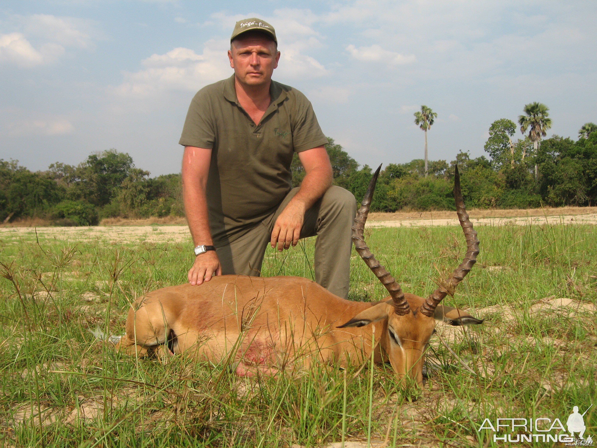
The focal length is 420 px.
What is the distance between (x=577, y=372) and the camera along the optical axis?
2.52 metres

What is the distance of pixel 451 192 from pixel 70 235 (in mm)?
25986

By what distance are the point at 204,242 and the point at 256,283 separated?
74cm

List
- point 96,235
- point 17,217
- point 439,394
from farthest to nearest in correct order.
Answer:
point 17,217 > point 96,235 > point 439,394

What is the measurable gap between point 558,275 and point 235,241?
396 cm

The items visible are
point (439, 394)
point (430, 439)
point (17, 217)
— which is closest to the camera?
point (430, 439)

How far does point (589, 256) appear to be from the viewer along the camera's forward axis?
19.0 feet

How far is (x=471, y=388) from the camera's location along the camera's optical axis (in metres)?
2.51

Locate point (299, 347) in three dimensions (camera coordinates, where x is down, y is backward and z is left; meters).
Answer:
(0.81, -2.74, -0.01)

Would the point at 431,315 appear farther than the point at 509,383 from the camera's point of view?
Yes

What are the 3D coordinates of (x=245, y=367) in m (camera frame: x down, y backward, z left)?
(0.90, -2.61, 0.33)

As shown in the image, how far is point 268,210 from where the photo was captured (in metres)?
5.11

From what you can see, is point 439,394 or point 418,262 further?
point 418,262

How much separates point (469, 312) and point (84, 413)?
343cm

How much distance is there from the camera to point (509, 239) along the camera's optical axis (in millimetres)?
7285

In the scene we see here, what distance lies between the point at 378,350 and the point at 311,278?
2.77 meters

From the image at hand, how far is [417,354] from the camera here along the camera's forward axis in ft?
8.96

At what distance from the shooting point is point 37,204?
43812mm

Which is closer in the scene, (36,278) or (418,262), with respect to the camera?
(36,278)

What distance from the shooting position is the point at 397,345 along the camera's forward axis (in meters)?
2.84

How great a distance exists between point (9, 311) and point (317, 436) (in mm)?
3888

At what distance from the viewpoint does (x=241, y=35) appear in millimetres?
4508

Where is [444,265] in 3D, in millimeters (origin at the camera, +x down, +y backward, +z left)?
(614, -6227, -2177)
